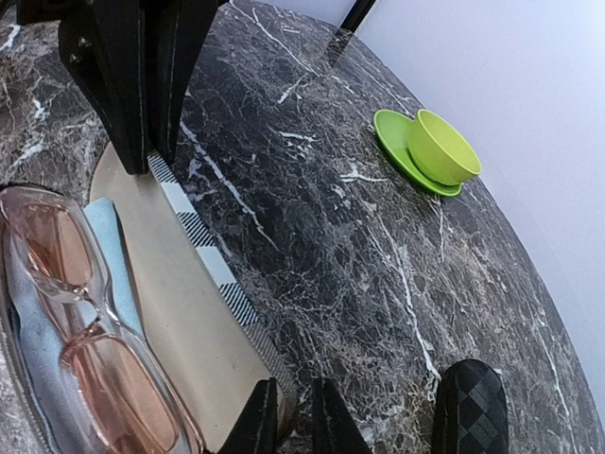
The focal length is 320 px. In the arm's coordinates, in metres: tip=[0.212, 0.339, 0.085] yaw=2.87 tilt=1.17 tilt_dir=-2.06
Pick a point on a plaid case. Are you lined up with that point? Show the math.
Plaid case: pixel (471, 420)
Where the gripper would land if it went straight down: (294, 392)
Error right in the picture ≈ 0.158 m
Error up in the picture ≈ -0.013 m
Picture right, in the arm's axes = (cos(yaw), sin(yaw)) = (cos(2.87), sin(2.87)) = (-0.963, 0.268)
Picture up, in the arm's axes = (-sin(yaw), cos(yaw)) = (-0.268, -0.963)
Move = error right * picture right + error up * picture up = 0.158 * (-0.963, 0.268) + (-0.013) * (-0.268, -0.963) = (-0.149, 0.055) m
Target = tip + move = (0.212, 0.339) + (-0.149, 0.055) = (0.063, 0.394) m
Distance to move = sqrt((-0.149)^2 + 0.055^2) = 0.159 m
Lined up (within 0.02 m)? 0.159 >= 0.02, so no
